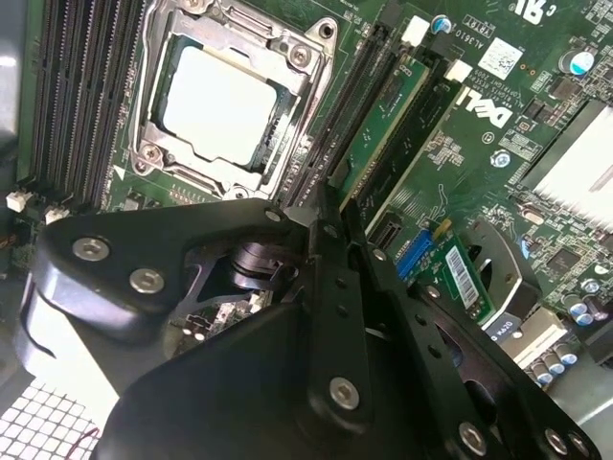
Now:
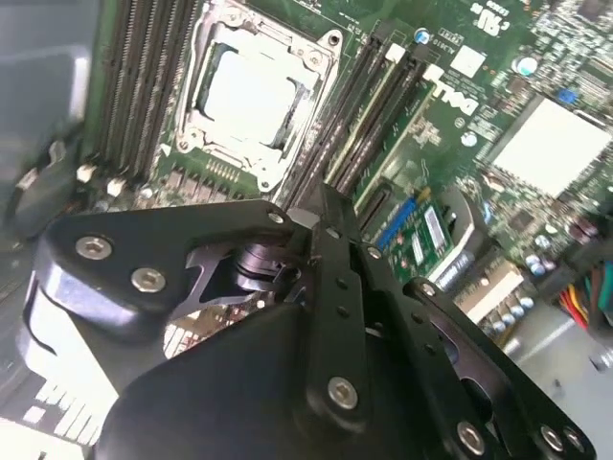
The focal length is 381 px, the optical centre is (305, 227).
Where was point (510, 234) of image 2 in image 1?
[548, 276]
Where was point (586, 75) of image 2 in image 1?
out of view
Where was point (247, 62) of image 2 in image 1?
[214, 61]
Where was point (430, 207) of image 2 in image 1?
[453, 246]
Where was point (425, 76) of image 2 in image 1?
[448, 75]
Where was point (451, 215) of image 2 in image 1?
[485, 259]
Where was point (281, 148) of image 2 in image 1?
[260, 170]
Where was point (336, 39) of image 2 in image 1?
[329, 31]
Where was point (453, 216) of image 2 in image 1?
[487, 260]
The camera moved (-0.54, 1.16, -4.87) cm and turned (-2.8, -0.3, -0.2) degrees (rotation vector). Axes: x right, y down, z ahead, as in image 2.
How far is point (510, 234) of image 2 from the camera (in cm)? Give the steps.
In image 1: (548, 276)
Lens distortion: small
Without the rotation = (548, 276) rotated by (2.8, 0.3, 0.2) degrees = (549, 258)
Parallax in x = 549 - 510 = 39 px
Pixels from centre = 549 - 305 = 244 px
Depth = (focal length * move right - pixels from centre * move ahead) / parallax = (381 * (-0.54) - 244 * (-4.87)) / 39 = (-205.74 - (-1188.28)) / 39 = 982.54 / 39 = 25.2 cm
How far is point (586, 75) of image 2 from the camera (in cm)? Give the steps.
In image 1: out of view, so can't triangulate
Depth ≈ 19.1 cm
